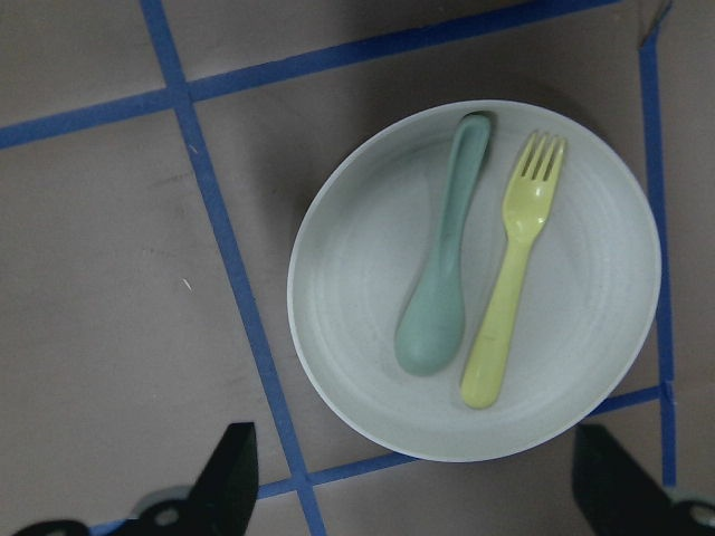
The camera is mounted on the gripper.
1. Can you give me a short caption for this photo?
Spoon and fork on a white plate
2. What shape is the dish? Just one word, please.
Round
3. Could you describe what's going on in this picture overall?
A white plate holding a green spoon and a yellow fork sits on a grayish surface marked with lines of blue tape. Dark gripper fingers are visible at the bottom edge of the view.
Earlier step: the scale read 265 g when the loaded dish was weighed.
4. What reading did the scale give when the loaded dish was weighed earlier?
The scale read 265 g.
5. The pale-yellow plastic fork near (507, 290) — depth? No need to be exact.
29 centimetres
